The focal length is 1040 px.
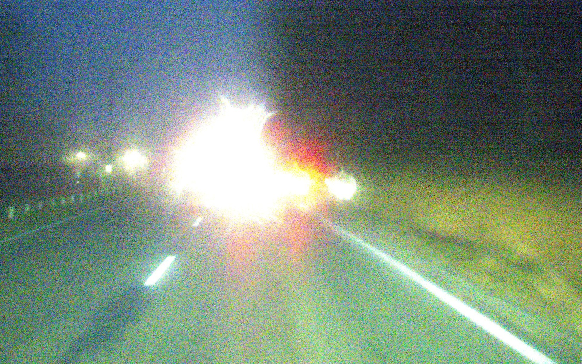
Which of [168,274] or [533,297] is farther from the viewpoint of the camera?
[168,274]

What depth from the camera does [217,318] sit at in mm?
10880

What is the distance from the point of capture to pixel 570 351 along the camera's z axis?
8534 mm

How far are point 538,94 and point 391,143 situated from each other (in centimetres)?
2400

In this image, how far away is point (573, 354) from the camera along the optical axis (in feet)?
28.0

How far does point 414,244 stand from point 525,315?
24.6ft

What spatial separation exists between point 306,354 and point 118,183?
55273mm

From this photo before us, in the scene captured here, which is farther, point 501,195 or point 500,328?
point 501,195

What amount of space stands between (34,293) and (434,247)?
8.06 meters

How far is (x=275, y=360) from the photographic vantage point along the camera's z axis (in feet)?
28.0

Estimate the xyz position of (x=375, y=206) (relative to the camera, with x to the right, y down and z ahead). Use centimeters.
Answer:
(287, 93, 3474)

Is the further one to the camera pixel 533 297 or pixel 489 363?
pixel 533 297

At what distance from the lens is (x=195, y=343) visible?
376 inches

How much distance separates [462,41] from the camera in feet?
106

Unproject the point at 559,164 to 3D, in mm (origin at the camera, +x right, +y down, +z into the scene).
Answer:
(5812, -301, 22291)

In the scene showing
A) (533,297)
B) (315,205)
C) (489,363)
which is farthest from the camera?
(315,205)

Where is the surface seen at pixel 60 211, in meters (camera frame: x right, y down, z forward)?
(-7.18, 1.02, 32.57)

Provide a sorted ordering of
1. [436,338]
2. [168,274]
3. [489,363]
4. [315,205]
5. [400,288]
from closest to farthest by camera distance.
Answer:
[489,363] → [436,338] → [400,288] → [168,274] → [315,205]

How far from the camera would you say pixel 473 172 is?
3063 cm

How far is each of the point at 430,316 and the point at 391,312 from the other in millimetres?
438

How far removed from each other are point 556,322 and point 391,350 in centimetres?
169

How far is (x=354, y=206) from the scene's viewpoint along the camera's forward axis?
35.3 meters

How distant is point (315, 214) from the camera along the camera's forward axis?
29.9 metres
